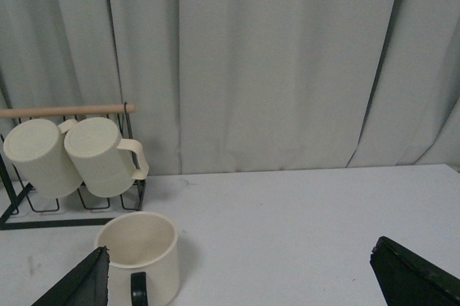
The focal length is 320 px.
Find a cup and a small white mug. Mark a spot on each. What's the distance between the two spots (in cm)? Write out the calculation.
Cup: pixel (140, 240), depth ~ 43.1 cm
Small white mug: pixel (33, 145), depth ~ 42.8 cm
Gap in the image plane ~ 19.0 cm
Depth gap = 43.1 - 42.8 = 0.3 cm
Total distance = sqrt(gap in the image plane**2 + depth gap**2) = sqrt(19.0**2 + 0.3**2) = 19.0 cm
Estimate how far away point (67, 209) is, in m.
0.55
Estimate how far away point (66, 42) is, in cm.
49.2
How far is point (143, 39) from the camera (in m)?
0.48
